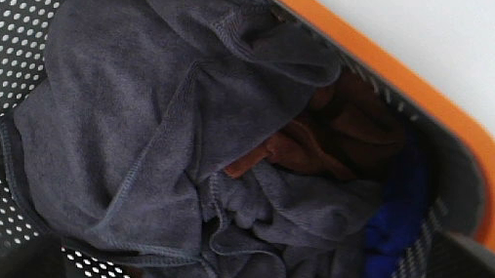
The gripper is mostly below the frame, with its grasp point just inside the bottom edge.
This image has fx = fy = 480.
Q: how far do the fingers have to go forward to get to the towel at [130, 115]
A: Approximately 243 mm
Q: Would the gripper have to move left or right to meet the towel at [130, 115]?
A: Left
